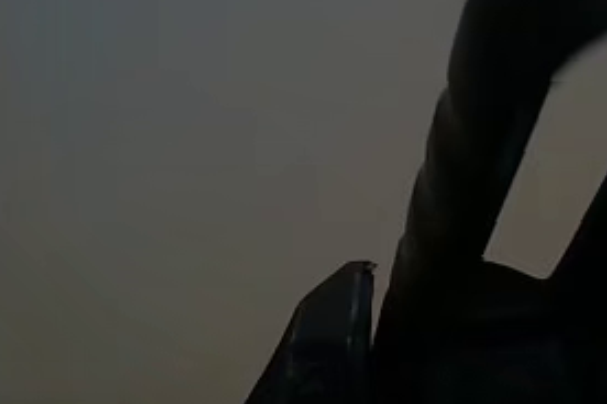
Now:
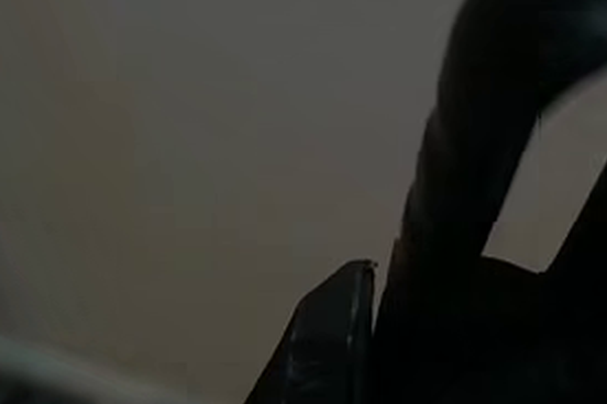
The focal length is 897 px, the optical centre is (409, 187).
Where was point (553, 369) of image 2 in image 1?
on the gripper
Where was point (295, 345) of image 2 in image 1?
on the gripper
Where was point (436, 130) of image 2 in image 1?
on the gripper
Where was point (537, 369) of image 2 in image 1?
on the gripper
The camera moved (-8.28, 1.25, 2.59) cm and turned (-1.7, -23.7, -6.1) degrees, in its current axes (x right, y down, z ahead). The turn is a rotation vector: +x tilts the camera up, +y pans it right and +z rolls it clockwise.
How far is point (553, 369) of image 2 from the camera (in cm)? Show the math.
Same point in image 1: it moves with the camera, so can't triangulate
Depth by eye: about 9.0 cm
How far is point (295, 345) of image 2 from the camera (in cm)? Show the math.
Same point in image 1: it moves with the camera, so can't triangulate
Depth by eye: about 9.1 cm
